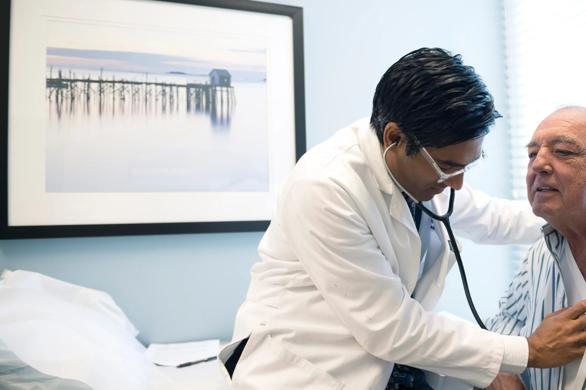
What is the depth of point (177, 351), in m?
1.615
